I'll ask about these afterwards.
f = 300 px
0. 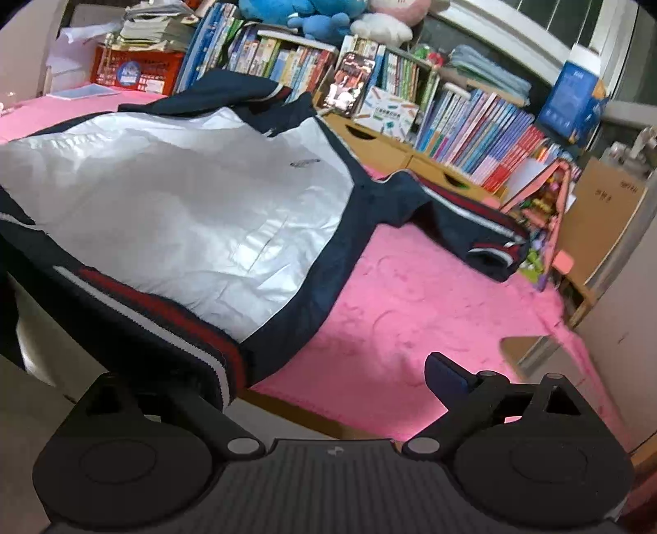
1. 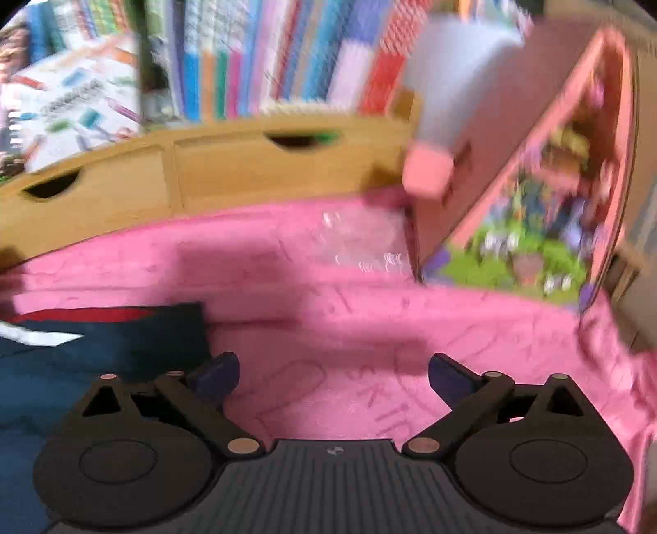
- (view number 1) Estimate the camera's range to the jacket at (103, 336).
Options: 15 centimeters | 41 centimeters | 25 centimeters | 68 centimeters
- 15 centimeters
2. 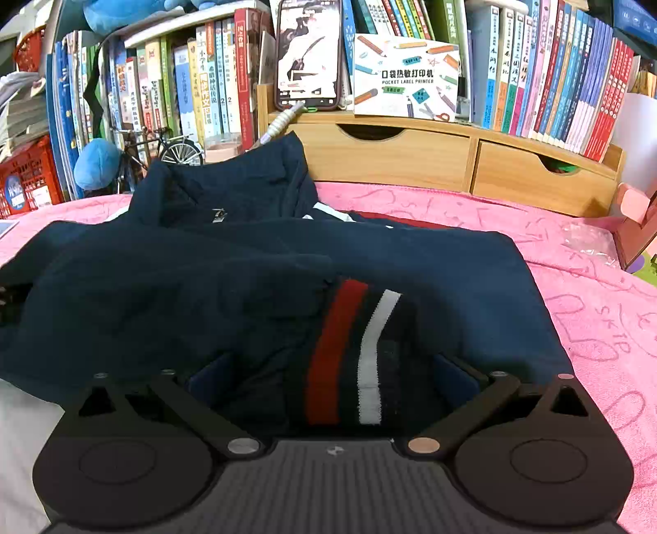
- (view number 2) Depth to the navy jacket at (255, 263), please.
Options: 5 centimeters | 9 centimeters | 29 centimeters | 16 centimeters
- 16 centimeters
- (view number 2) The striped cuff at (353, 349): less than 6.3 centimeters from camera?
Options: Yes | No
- No
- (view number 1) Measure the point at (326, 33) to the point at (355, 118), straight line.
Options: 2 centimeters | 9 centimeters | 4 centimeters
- 9 centimeters
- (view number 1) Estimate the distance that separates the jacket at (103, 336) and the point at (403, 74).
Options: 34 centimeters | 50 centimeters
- 34 centimeters
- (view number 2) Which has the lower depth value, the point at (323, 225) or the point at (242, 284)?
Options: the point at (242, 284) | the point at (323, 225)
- the point at (242, 284)
